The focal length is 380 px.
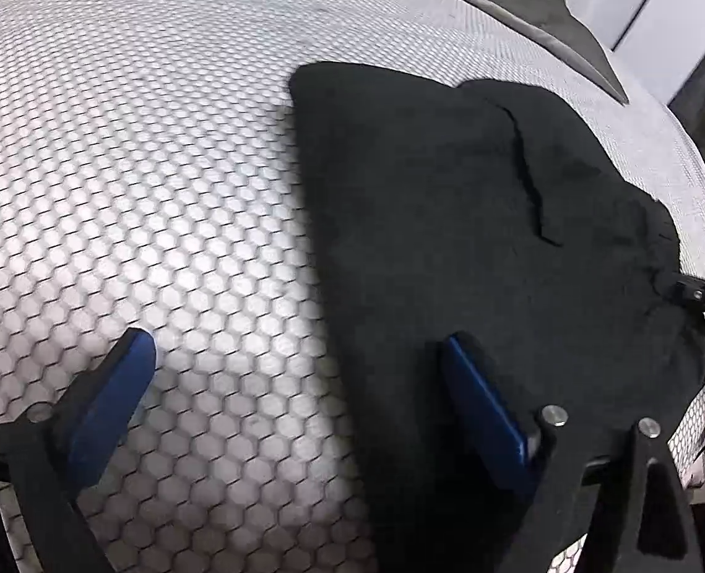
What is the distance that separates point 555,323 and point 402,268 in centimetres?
7.6

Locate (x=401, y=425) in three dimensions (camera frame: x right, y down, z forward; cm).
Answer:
(1.5, 4.0, 10.5)

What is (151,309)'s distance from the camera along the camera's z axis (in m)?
0.104

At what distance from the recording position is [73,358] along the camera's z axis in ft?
0.285

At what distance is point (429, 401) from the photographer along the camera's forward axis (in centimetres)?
10.9

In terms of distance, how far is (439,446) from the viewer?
0.337ft

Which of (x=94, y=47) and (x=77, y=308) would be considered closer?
(x=77, y=308)

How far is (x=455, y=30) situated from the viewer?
34.3 cm

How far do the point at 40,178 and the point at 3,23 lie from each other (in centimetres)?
18.7

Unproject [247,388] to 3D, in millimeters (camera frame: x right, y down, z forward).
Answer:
(-29, 30, 105)

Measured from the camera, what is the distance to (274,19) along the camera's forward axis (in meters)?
0.230

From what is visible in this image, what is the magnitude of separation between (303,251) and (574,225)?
14.5 cm

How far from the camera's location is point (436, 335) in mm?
122

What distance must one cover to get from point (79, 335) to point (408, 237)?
0.374 feet

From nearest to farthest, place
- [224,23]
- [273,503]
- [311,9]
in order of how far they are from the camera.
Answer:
1. [273,503]
2. [224,23]
3. [311,9]

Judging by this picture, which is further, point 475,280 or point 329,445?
point 475,280

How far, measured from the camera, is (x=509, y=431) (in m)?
0.075

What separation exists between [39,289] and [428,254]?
0.435ft

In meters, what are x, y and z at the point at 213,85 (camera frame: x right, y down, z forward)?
(-0.069, -0.101, 0.166)

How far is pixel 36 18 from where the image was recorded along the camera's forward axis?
14.4cm

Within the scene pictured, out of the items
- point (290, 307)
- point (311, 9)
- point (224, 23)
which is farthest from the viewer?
point (311, 9)

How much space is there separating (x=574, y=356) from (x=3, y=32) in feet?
1.225
